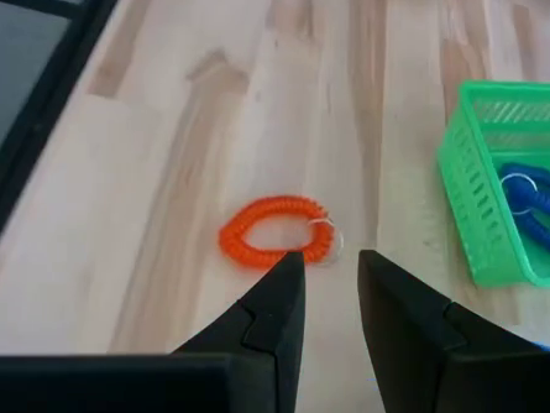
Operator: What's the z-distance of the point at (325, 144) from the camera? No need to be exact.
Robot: 25 centimeters.
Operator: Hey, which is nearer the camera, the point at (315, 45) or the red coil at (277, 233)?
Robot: The red coil at (277, 233).
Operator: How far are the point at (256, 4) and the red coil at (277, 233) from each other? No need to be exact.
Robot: 18 centimeters.
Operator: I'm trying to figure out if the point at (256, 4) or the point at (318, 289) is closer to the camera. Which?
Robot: The point at (318, 289).
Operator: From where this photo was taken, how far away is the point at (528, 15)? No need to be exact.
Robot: 34 centimeters.
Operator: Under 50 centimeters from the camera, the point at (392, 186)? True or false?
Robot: True.
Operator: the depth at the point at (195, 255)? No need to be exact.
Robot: 21 centimeters.
